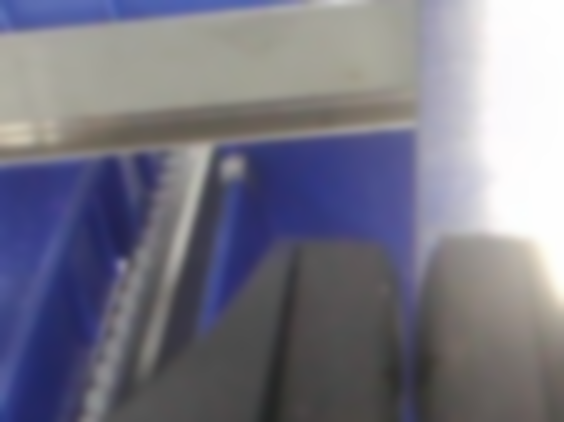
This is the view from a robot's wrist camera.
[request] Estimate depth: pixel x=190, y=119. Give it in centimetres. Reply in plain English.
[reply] Depth: 67.5 centimetres.
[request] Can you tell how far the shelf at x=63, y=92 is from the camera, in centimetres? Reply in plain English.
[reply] 66.7 centimetres or so.
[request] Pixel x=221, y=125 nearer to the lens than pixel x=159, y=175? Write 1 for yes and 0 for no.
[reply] 1
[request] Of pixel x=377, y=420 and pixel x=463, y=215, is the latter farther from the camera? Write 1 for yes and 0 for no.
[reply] 1
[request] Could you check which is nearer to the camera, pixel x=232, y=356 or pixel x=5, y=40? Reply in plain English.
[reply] Pixel x=232, y=356, it seems.
